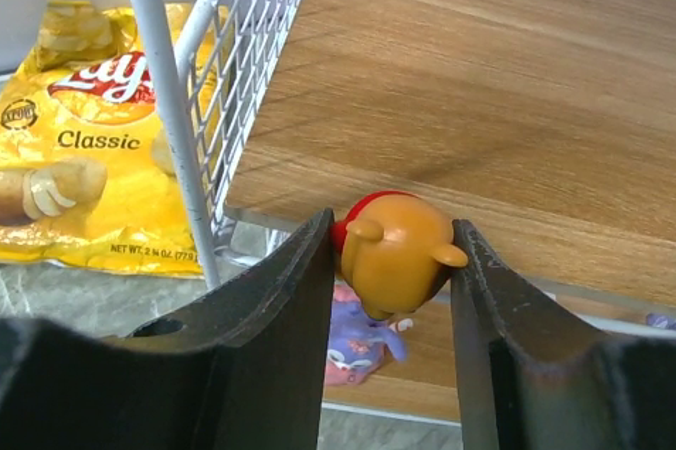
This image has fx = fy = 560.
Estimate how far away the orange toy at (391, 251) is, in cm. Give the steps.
True size ≈ 2.7 cm
Edges: (346, 282), (445, 216)
Size in pixels = √((445 - 346)² + (282 - 216)²) = 119 px
Distance = focal length · true size / size in pixels = 560 · 2.7 / 119 = 12.7 cm
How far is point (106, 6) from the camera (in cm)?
42.5
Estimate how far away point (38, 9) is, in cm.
40.2
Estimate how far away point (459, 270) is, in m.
0.116
